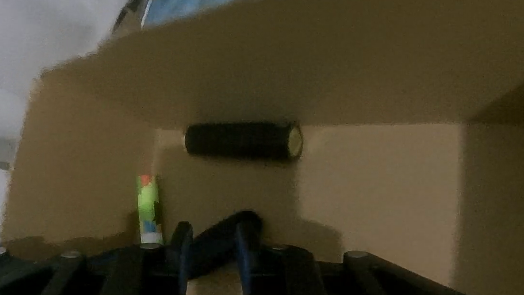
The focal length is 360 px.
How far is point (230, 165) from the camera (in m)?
0.226
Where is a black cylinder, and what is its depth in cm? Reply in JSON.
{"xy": [242, 141], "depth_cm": 20.4}
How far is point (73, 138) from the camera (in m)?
0.221
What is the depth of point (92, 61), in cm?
18.0
